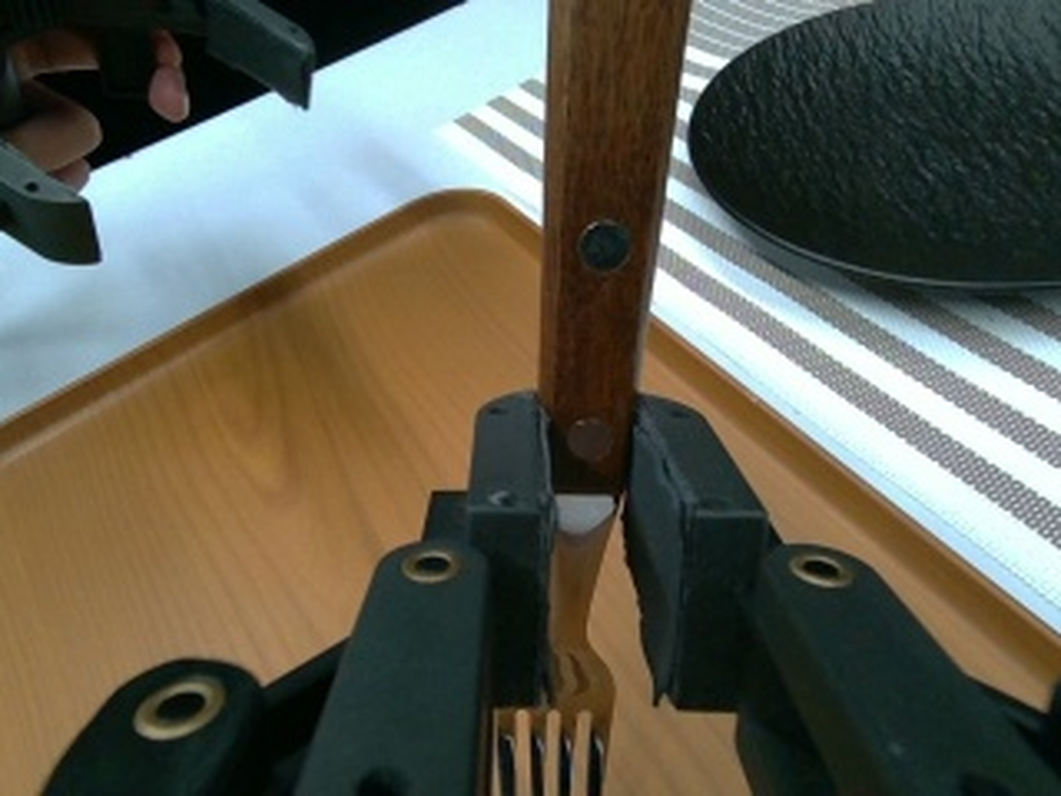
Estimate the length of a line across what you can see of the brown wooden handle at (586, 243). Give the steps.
Real size ≈ 1.3 cm
Opposite edges: (546, 241), (658, 247)
Size in pixels = √((658 - 546)² + (247 - 241)²) = 112 px
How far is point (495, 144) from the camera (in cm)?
38.2
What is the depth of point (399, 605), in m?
0.064
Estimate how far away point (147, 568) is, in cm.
24.7
